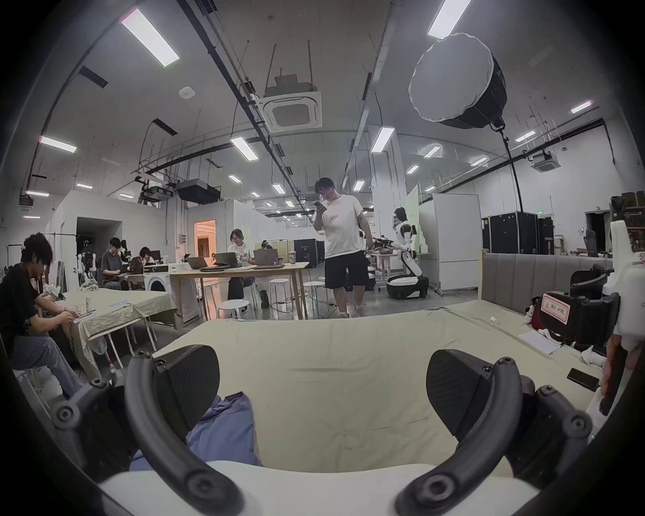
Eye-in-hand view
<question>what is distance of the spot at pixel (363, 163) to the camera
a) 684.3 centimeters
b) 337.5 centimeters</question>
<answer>a) 684.3 centimeters</answer>
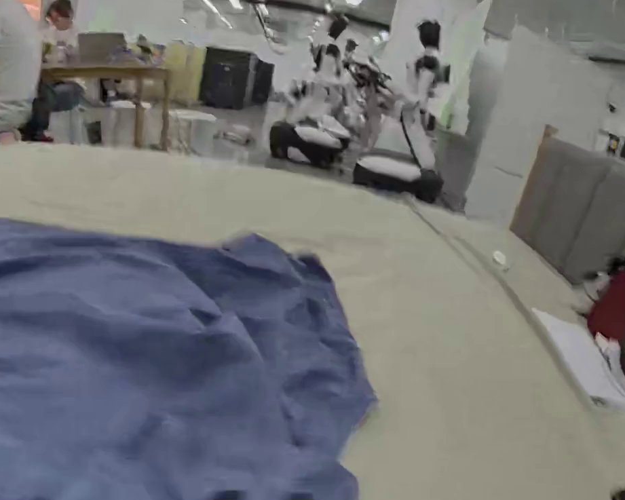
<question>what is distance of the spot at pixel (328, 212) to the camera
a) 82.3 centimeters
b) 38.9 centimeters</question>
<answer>a) 82.3 centimeters</answer>
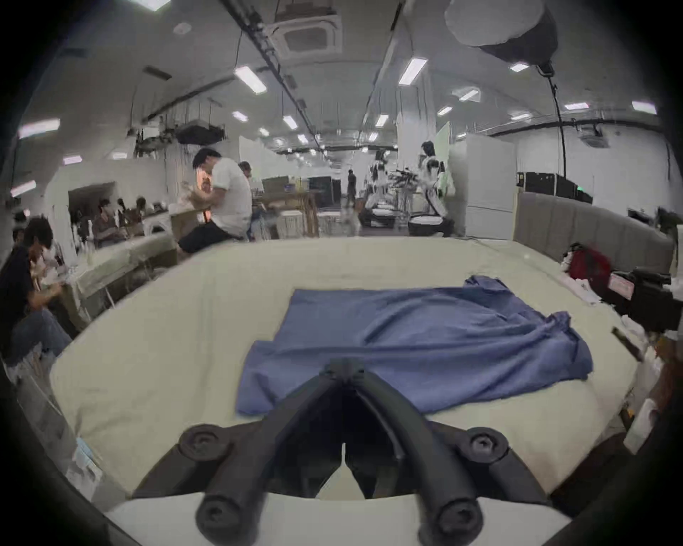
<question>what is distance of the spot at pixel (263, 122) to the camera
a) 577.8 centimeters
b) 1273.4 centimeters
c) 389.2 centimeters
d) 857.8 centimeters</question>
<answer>a) 577.8 centimeters</answer>
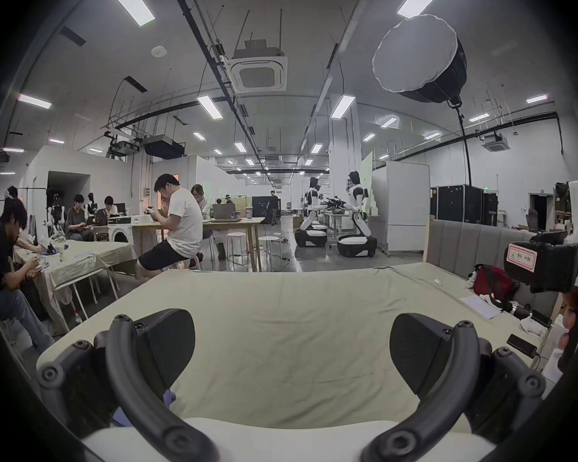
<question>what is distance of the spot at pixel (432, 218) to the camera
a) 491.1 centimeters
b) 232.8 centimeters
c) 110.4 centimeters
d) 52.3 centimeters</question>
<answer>c) 110.4 centimeters</answer>
